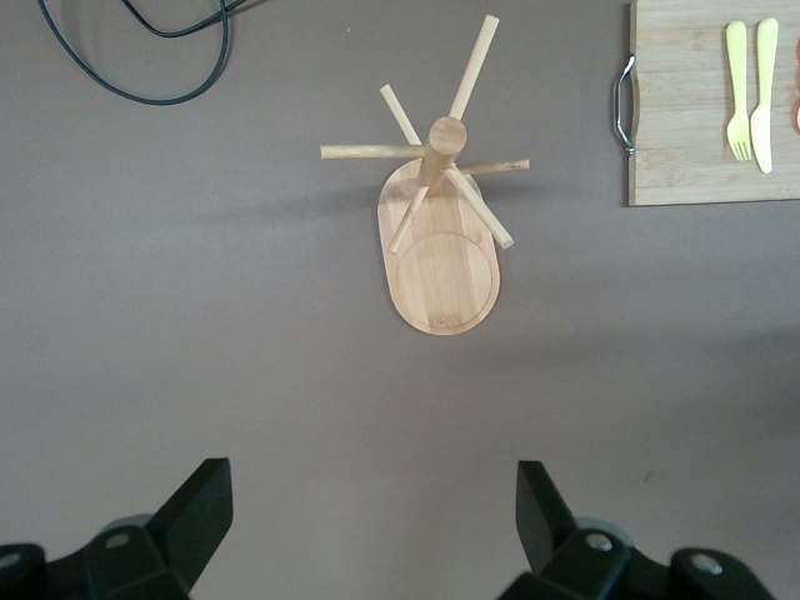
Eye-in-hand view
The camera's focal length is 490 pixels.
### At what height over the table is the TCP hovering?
About 453 mm.

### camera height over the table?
About 609 mm.

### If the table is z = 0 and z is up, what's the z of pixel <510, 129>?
About 0 mm.

